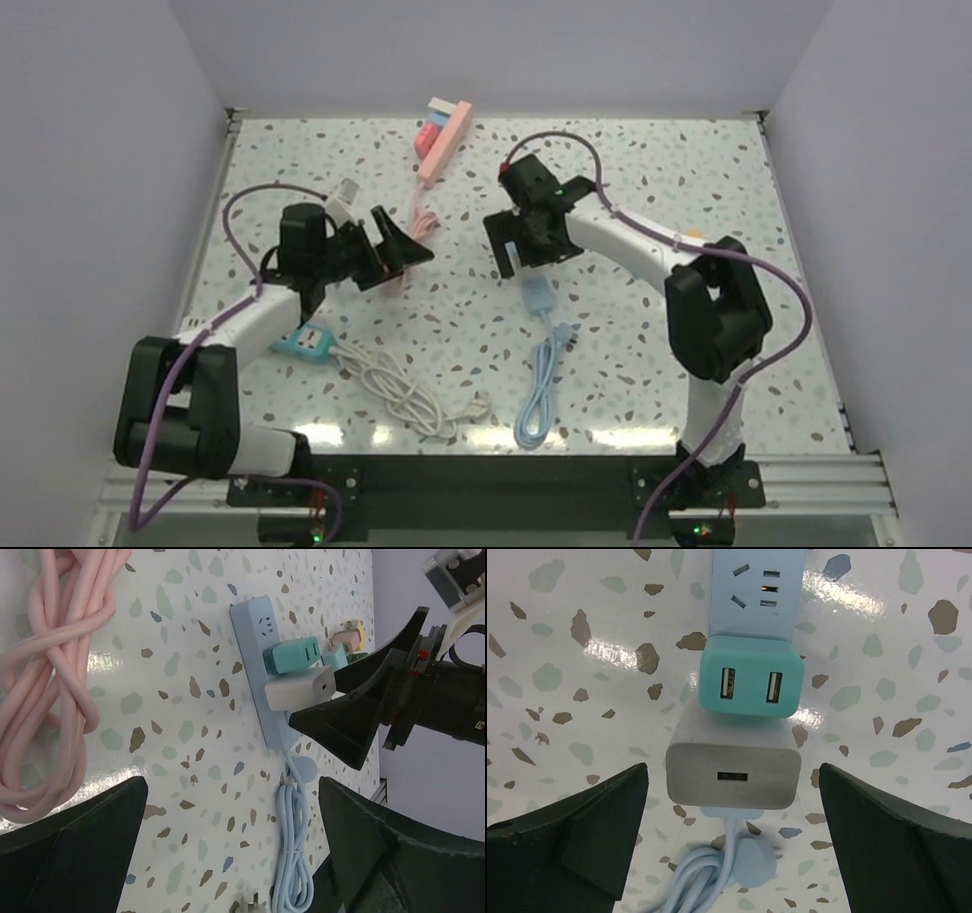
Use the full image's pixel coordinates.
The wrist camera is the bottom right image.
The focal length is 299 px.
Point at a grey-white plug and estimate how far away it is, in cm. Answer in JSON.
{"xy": [733, 773], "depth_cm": 12.0}
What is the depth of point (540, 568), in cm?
15.9
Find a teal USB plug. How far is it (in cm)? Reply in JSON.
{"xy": [749, 682], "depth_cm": 11.4}
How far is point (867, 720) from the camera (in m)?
0.20
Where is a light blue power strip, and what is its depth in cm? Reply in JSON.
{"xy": [756, 583], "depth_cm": 14.2}
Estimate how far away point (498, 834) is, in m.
0.06
